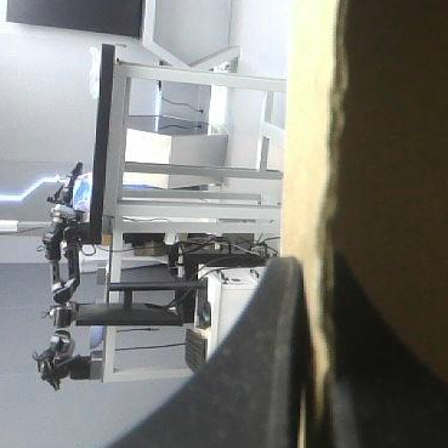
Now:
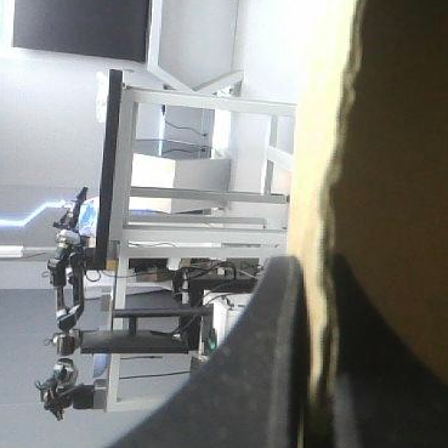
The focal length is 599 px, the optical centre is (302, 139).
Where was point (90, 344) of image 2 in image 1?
[86, 316]
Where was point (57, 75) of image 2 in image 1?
[52, 51]
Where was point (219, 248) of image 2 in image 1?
[215, 223]
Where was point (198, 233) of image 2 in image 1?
[194, 209]
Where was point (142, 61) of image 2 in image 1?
[137, 36]
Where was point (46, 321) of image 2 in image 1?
[44, 294]
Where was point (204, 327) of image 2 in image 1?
[199, 300]
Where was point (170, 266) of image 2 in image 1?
[166, 241]
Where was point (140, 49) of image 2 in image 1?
[135, 24]
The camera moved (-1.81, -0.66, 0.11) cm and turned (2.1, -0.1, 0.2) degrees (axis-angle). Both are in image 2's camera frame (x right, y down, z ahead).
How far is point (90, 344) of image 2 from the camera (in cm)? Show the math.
In image 1: (86, 316)
Lens distortion: small
Corrected for the turn = (86, 316) rotated by (-2.1, 0.1, -0.2) degrees = (85, 341)
Parallax in x = 85 - 90 = -5 px, too small to triangulate
Estimated depth: about 241.6 cm
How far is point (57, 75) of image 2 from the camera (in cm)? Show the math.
In image 1: (52, 51)
Lens distortion: small
Corrected for the turn = (52, 51) rotated by (-2.1, 0.1, -0.2) degrees = (54, 74)
Parallax in x = 54 - 57 = -3 px, too small to triangulate
Estimated depth: about 456.6 cm
